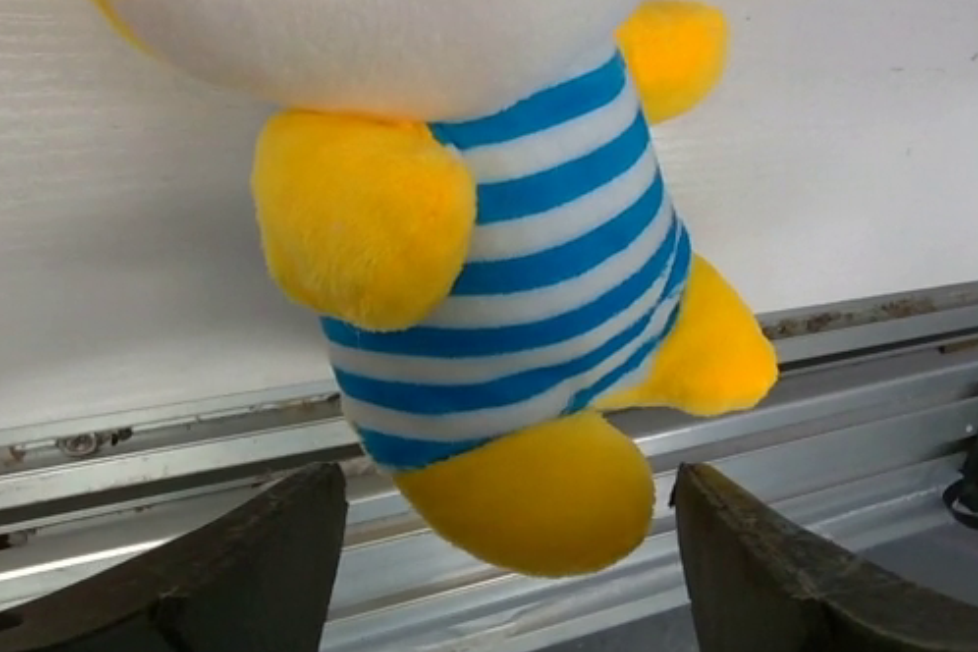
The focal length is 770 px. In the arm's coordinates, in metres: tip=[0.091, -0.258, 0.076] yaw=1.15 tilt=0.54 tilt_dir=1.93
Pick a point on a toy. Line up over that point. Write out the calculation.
Toy: pixel (462, 201)
Spot straight below the gripper: (509, 477)
Gap right in the picture ~ -0.011 m
Gap up in the picture ~ 0.060 m
Picture right, in the arm's axes = (cos(yaw), sin(yaw)) = (cos(1.15), sin(1.15)) = (0.408, 0.913)
Picture up, in the arm's axes = (-sin(yaw), cos(yaw)) = (-0.913, 0.408)
Move = gap right * picture right + gap up * picture up = -0.011 * (0.408, 0.913) + 0.060 * (-0.913, 0.408) = (-0.059, 0.014) m
Goal = tip + move = (0.091, -0.258) + (-0.059, 0.014) = (0.032, -0.244) m
Distance to move = sqrt((-0.059)**2 + 0.014**2) = 0.061 m
Already lined up (within 0.02 m)? 0.061 >= 0.02, so no
